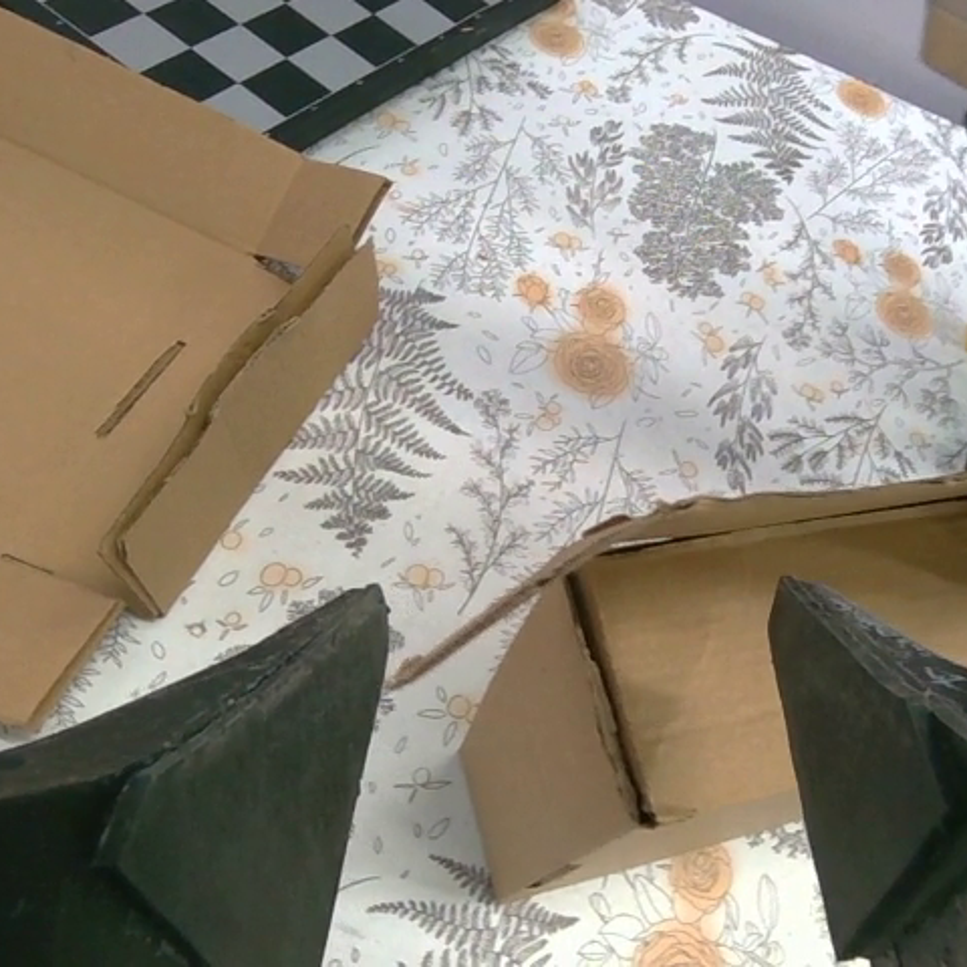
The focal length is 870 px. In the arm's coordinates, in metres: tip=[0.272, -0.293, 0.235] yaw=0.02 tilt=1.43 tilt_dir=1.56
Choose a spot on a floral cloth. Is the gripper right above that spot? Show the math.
Floral cloth: at (683, 222)
Spot straight below the gripper: (449, 836)
Gap right in the image ≈ 0.110 m
Gap up in the image ≈ 0.364 m
Image right, in the arm's axes = (cos(yaw), sin(yaw)) = (cos(0.02), sin(0.02)) = (1.000, 0.020)
Image up, in the arm's axes = (-sin(yaw), cos(yaw)) = (-0.020, 1.000)
Move = gap right · image right + gap up · image up = 0.110 · (1.000, 0.020) + 0.364 · (-0.020, 1.000) = (0.103, 0.366) m
New position = tip + move = (0.272, -0.293) + (0.103, 0.366) = (0.375, 0.073) m
Length of the move = √(0.103² + 0.366²) = 0.380 m
Lined up (within 0.02 m)? 0.380 ≥ 0.02, so no
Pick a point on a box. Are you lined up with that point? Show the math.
Box: at (37, 367)
Spot straight below the gripper: (449, 836)
Gap right in the image ≈ -0.198 m
Gap up in the image ≈ 0.181 m
Image right, in the arm's axes = (cos(yaw), sin(yaw)) = (cos(0.02), sin(0.02)) = (1.000, 0.020)
Image up, in the arm's axes = (-sin(yaw), cos(yaw)) = (-0.020, 1.000)
Move = gap right · image right + gap up · image up = -0.198 · (1.000, 0.020) + 0.181 · (-0.020, 1.000) = (-0.202, 0.177) m
New position = tip + move = (0.272, -0.293) + (-0.202, 0.177) = (0.070, -0.116) m
Length of the move = √((-0.202)² + 0.177²) = 0.269 m
Lined up (within 0.02 m)? 0.269 ≥ 0.02, so no
